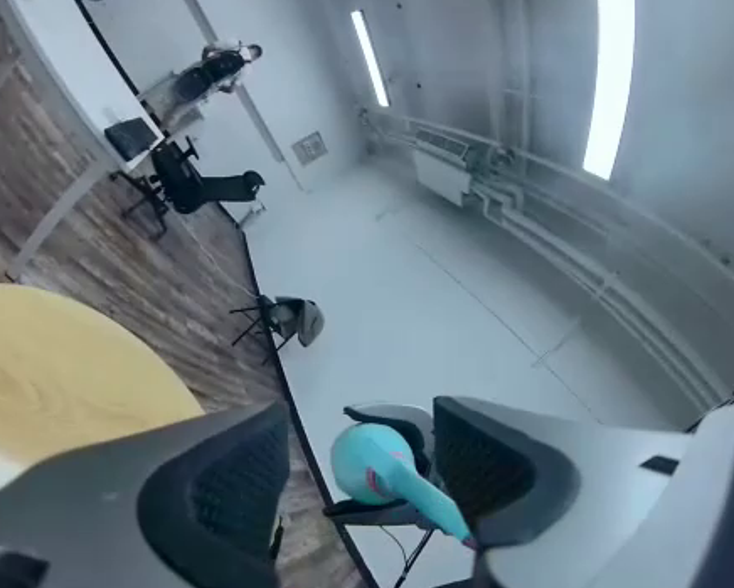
[INFO] true distance the spot at (401, 63) to the spot at (212, 243) (feet): 13.0
[INFO] camera-to-spot at (401, 63) distance (feet): 9.8
[INFO] measured depth of the spot at (514, 123) (feet): 7.7
